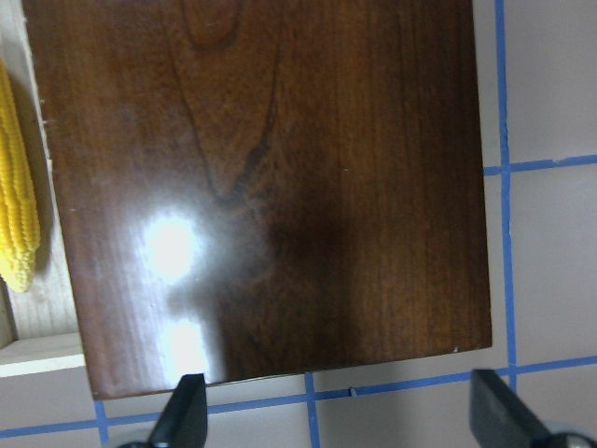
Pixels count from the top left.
Input: For the fingers to point straight at the corn, how much horizontal and vertical travel is needed (cm)?
Output: Left by 22.1 cm, up by 4.2 cm
Input: What's the forward offset of the corn from the fingertips along the tool axis (cm)?
Output: 16.2 cm
